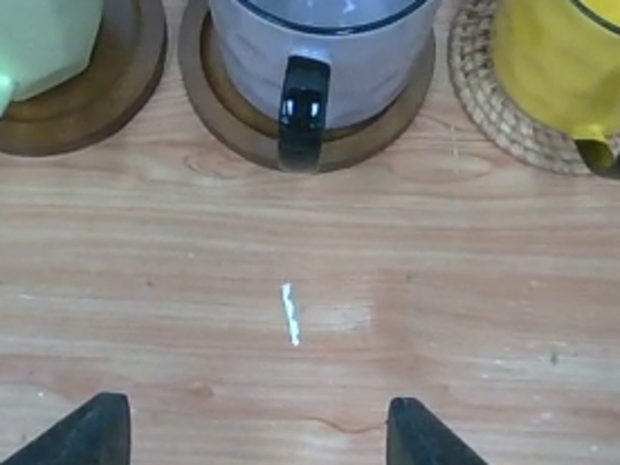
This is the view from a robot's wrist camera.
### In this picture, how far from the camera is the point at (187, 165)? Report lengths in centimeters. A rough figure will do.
37cm.

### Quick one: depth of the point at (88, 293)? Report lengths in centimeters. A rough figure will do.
35cm.

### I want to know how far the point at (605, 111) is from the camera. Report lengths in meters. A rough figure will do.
0.34m.

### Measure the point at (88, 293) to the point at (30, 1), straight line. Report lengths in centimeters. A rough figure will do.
12cm.

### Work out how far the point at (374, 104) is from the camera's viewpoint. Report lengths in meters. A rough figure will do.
0.35m.

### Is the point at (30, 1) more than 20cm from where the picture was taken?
Yes.

